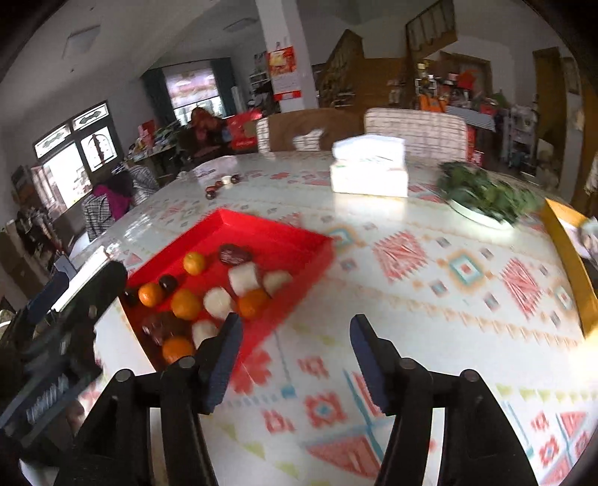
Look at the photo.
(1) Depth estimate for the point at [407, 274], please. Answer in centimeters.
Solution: 24.1 centimeters.
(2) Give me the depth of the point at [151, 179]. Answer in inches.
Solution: 40.7 inches.
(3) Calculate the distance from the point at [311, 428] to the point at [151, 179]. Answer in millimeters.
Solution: 1329 millimeters.
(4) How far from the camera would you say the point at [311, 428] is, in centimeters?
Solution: 14.2 centimeters.
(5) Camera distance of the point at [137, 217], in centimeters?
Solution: 59.1 centimeters.
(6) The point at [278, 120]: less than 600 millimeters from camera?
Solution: No.
